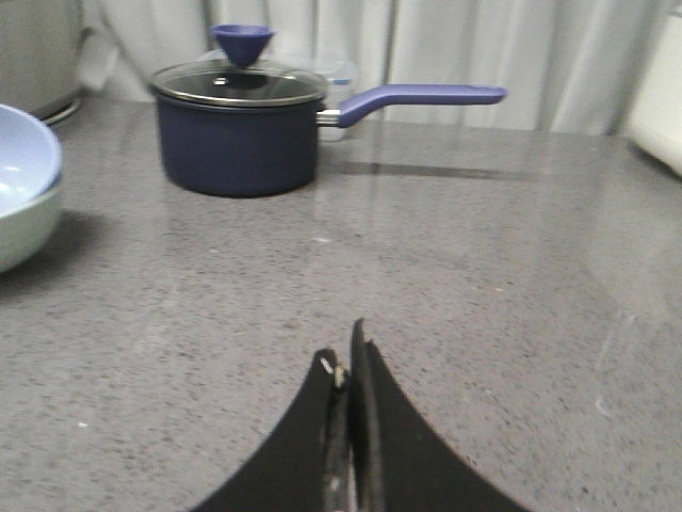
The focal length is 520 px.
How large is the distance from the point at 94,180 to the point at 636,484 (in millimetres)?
479

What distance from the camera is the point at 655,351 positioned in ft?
1.058

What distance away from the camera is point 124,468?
0.228m

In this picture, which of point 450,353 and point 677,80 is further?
point 677,80

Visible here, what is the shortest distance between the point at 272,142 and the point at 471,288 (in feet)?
0.711

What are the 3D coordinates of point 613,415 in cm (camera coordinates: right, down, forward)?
(14.2, 8.9, 27.4)

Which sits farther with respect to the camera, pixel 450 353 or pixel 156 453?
pixel 450 353

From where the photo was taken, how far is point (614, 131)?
0.737 meters

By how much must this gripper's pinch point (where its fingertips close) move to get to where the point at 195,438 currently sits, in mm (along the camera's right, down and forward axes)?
(-69, 58, 128)

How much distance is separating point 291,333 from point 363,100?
0.267m

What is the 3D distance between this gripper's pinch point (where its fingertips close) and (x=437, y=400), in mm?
173

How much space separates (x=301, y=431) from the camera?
80 mm

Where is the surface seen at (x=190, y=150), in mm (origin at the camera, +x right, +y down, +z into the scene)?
(-131, -82, 468)

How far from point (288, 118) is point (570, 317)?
10.90 inches

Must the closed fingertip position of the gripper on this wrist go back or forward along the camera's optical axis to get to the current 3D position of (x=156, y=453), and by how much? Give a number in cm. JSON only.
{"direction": "forward", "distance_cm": 12.0}

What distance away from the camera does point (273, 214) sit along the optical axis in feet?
1.504

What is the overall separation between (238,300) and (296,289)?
0.040m

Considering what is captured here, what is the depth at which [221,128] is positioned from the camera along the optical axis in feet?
1.473

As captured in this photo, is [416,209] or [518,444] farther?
[416,209]

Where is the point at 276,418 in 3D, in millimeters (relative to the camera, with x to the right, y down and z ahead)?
(-30, 86, 258)

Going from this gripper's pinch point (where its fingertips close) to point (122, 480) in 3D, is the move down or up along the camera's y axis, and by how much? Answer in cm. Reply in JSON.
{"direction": "down", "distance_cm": 6.8}

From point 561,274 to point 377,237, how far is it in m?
0.143

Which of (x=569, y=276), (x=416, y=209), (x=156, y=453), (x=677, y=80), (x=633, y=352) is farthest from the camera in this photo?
(x=677, y=80)

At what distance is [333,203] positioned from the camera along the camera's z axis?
0.489 meters

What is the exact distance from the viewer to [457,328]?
0.330 metres

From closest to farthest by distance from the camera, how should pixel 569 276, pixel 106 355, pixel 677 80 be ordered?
pixel 106 355 < pixel 569 276 < pixel 677 80

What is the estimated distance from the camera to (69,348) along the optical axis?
29.4cm
